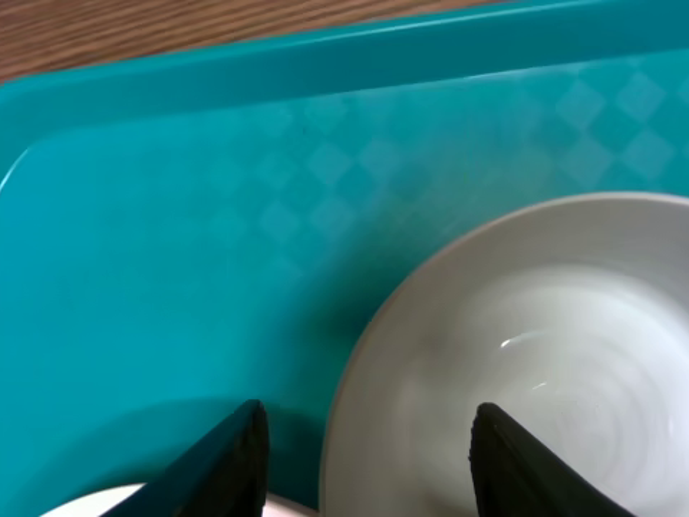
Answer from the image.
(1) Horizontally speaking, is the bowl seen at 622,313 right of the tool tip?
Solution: Yep
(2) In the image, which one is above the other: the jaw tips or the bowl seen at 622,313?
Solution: The bowl seen at 622,313
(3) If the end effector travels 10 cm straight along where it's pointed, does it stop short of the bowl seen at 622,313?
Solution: Nope
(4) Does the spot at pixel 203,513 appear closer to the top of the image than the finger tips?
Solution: Nope
